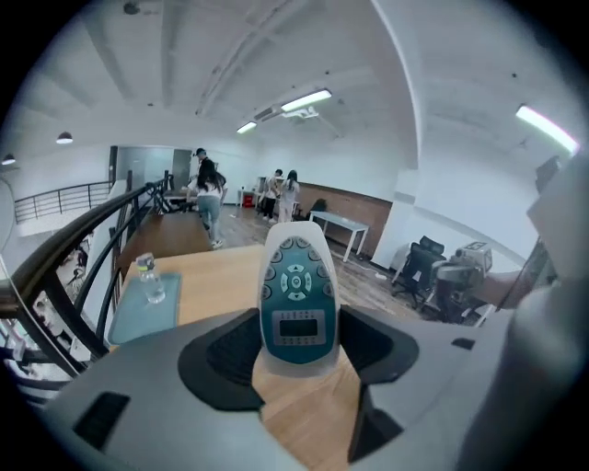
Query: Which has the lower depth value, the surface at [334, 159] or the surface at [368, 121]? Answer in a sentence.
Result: The surface at [368, 121] is closer to the camera.
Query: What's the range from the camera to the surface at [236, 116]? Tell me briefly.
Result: Looks like 3.58 m.
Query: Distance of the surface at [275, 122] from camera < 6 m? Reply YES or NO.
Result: YES.
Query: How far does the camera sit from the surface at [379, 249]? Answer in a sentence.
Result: That's 2.72 m.
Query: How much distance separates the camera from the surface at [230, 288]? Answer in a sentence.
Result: I'd estimate 0.53 m.
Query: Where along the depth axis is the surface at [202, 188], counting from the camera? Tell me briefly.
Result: Depth: 1.81 m.
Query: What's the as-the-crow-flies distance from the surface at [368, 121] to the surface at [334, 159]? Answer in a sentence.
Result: My estimate is 1.23 m.
